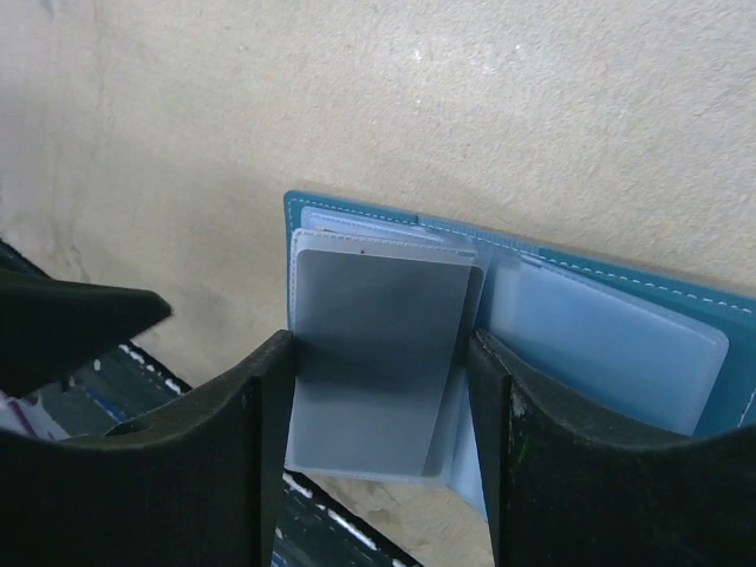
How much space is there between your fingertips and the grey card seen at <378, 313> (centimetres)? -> approx. 1.3 centimeters
